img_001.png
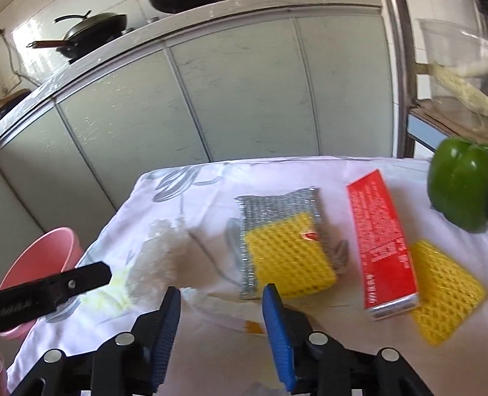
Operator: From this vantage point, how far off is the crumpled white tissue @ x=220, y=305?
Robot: Approx. 16.6 centimeters.
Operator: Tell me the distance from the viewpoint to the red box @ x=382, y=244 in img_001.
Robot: Approx. 16.8 centimeters.
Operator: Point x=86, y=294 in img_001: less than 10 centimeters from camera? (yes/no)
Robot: No.
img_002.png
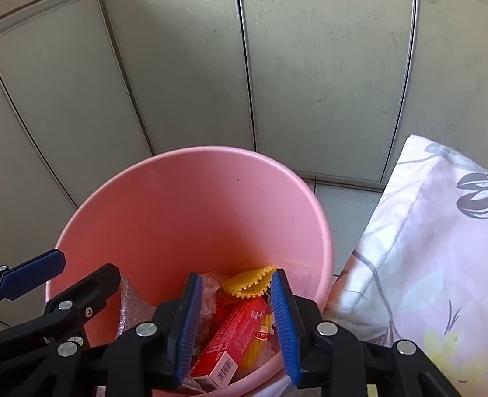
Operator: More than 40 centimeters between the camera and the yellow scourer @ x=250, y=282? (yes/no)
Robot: No.
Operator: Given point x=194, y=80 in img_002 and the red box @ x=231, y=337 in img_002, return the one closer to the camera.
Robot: The red box @ x=231, y=337 in img_002.
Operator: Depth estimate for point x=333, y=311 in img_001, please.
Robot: Approx. 16.7 centimeters.
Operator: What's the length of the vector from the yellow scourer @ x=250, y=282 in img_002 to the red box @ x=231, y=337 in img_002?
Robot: Approx. 8.1 centimeters.
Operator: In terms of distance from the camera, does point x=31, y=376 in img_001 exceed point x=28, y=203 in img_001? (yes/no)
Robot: No.
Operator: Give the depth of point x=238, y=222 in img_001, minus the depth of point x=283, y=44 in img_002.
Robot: -28.3 centimeters.
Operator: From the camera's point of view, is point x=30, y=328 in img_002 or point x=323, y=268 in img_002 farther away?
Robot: Point x=323, y=268 in img_002.
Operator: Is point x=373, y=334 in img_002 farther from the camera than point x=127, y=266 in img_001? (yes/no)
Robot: No.
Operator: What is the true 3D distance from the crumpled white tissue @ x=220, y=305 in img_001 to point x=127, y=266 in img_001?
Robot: Approx. 14.6 centimeters.
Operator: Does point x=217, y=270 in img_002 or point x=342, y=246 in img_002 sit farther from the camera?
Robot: Point x=342, y=246 in img_002.
